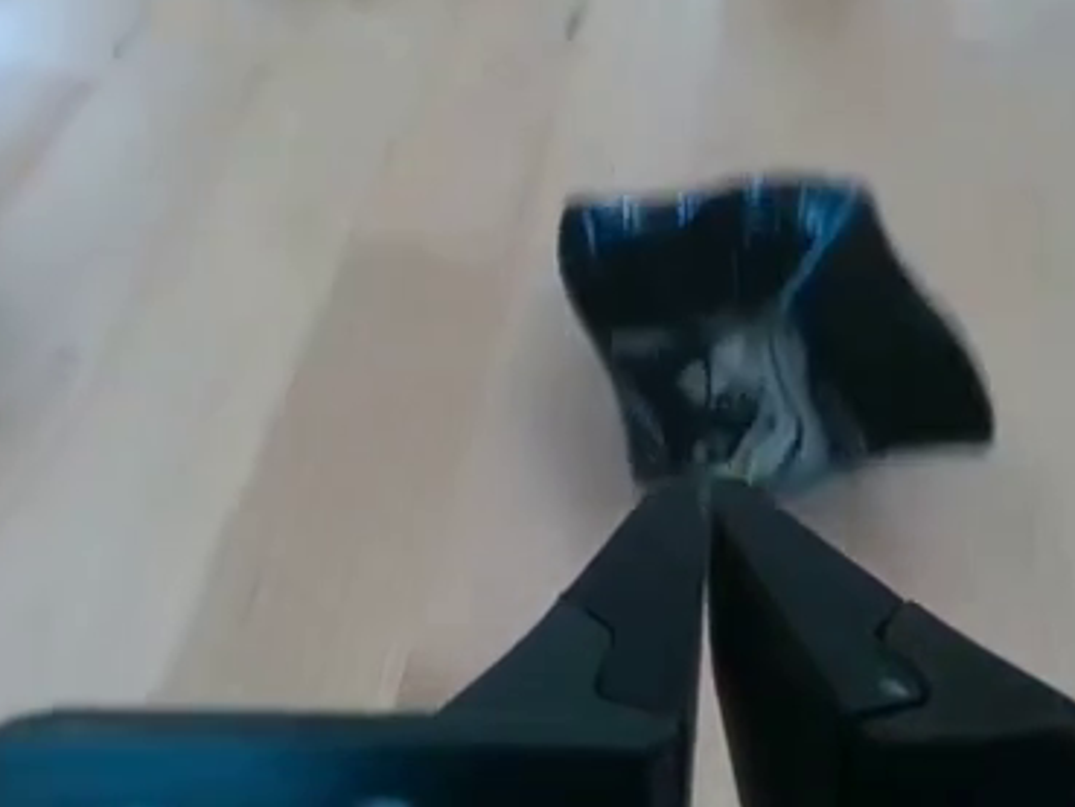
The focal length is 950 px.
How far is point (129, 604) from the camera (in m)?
0.21
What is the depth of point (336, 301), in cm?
26.4
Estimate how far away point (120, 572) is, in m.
0.21
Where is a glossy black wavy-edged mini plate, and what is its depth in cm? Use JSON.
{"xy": [782, 353], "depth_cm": 23.9}
